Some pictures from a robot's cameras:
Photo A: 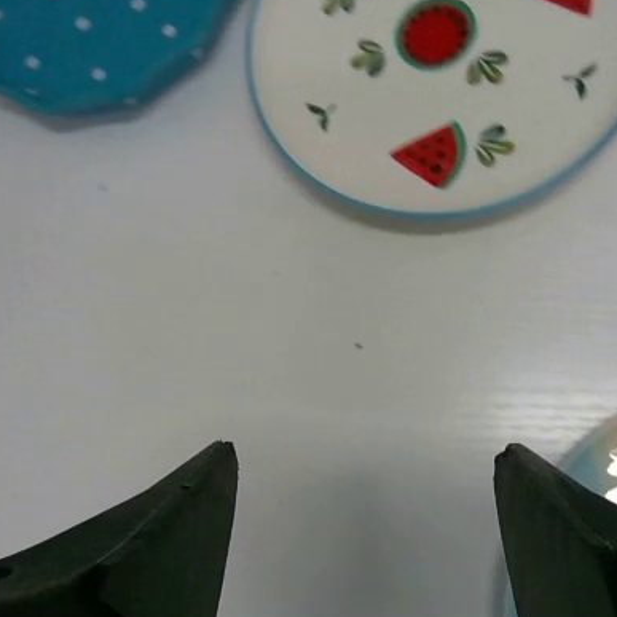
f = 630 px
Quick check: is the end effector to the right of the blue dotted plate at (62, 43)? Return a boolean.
True
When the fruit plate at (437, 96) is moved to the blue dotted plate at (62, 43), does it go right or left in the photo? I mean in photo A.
Left.
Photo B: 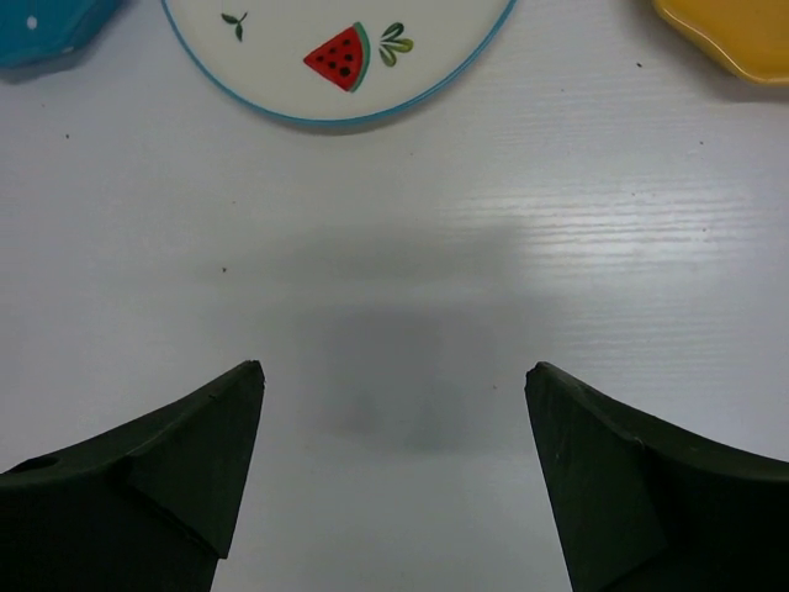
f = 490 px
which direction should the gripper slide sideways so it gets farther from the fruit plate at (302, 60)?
Right.
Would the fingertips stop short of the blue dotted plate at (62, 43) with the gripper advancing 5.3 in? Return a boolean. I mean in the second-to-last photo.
True
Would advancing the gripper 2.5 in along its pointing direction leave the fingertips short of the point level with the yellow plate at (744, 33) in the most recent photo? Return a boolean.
True
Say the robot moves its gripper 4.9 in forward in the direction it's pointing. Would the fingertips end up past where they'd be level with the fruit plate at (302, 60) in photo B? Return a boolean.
False
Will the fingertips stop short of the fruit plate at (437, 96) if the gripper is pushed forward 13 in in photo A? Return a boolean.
False
